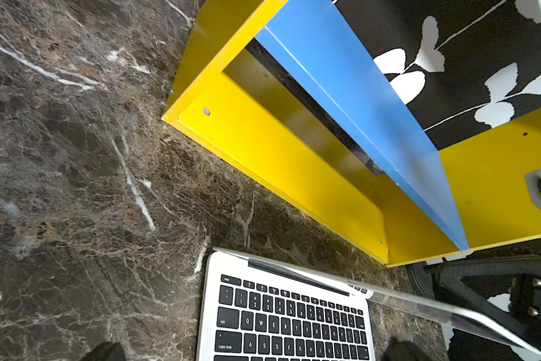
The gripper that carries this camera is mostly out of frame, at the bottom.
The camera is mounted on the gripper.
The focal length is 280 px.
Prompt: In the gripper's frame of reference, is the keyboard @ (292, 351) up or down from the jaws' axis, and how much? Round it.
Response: down: 20 centimeters

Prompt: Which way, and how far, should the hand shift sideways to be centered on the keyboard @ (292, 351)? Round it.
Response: right: 4 centimeters

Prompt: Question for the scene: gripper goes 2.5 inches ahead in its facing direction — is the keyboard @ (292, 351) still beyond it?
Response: yes

